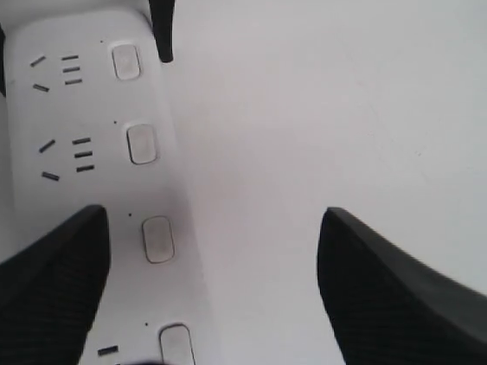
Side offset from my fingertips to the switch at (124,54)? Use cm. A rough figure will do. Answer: Left: 4 cm.
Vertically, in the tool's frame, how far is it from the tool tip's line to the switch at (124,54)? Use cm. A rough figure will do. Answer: Up: 4 cm.
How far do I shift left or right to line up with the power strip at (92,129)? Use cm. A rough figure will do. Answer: Left: 5 cm.
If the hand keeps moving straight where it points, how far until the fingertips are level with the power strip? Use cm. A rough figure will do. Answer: 8 cm.
